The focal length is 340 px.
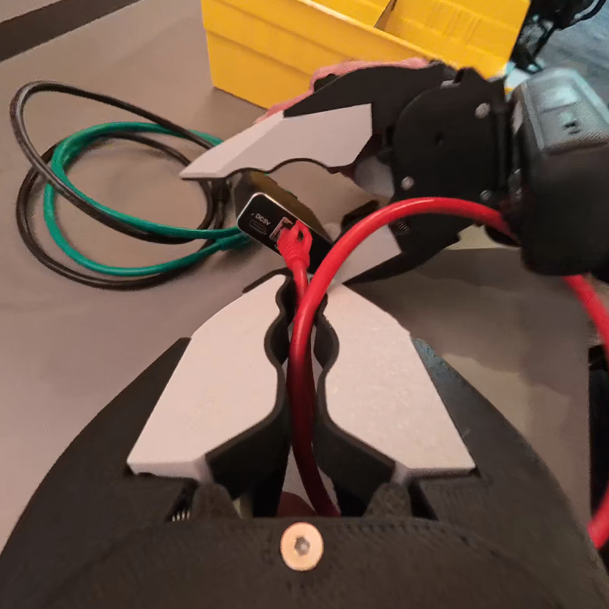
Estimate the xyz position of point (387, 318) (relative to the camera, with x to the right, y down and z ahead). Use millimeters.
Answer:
(25, 4, 101)

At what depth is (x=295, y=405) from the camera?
0.354 ft

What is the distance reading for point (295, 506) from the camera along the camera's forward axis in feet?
0.610

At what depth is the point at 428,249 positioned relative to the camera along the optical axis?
0.197m

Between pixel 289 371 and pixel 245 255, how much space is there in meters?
0.170

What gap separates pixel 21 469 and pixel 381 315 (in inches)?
7.75

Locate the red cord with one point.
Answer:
(300, 364)

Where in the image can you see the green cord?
(141, 271)

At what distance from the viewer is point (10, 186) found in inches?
9.83

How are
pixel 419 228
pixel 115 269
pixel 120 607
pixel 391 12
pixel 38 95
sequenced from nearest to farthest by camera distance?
1. pixel 120 607
2. pixel 419 228
3. pixel 115 269
4. pixel 38 95
5. pixel 391 12

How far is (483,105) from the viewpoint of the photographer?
0.511 feet

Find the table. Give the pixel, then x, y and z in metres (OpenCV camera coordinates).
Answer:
(28, 342), at (-0.162, 0.023, 0.202)

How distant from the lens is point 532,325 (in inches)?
11.34

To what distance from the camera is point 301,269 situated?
129 mm

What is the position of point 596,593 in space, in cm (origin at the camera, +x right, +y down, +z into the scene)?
(4.1, 4.0, 4.7)

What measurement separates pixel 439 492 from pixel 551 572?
0.017m

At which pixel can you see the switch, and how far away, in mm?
[265,218], 160 mm

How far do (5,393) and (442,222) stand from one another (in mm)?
254

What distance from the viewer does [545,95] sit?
13.4cm

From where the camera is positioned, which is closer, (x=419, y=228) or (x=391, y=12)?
(x=419, y=228)

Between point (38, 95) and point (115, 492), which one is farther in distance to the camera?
point (38, 95)
